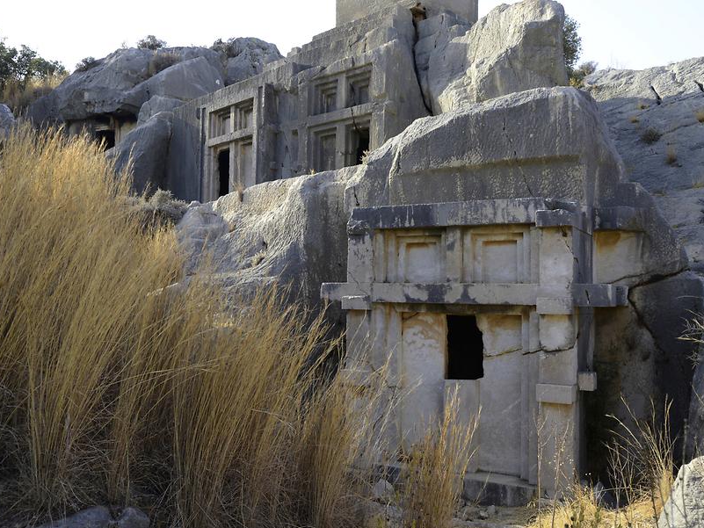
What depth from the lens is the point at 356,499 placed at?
2.91 meters

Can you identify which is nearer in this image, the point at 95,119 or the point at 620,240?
the point at 620,240

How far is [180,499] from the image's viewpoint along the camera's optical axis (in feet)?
7.91

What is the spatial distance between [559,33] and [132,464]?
7.99m

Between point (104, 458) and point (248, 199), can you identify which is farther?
point (248, 199)

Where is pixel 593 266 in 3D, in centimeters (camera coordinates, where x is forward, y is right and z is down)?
(563, 207, 2)

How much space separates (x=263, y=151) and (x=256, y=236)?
488 centimetres

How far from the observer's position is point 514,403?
5.13 meters

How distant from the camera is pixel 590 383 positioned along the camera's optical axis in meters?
4.95

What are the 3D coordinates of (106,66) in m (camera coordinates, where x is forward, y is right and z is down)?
(18.13, -6.83, -5.51)

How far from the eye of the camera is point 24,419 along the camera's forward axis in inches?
94.5

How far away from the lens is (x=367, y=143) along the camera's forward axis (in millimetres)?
11490

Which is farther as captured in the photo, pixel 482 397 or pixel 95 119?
pixel 95 119

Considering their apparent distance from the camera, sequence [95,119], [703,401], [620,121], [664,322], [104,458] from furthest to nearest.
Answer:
1. [95,119]
2. [620,121]
3. [664,322]
4. [703,401]
5. [104,458]

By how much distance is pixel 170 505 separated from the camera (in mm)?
2439

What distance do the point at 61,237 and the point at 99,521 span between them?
4.19 ft

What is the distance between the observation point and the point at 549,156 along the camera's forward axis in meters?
5.40

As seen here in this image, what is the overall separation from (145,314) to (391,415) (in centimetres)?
299

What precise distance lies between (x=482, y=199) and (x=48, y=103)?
15770mm

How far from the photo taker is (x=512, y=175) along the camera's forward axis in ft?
18.3

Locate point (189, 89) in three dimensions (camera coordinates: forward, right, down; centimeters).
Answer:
(1677, -418, -449)

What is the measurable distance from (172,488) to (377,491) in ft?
4.51

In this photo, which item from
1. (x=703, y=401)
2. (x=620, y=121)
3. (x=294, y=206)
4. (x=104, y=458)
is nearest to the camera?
(x=104, y=458)
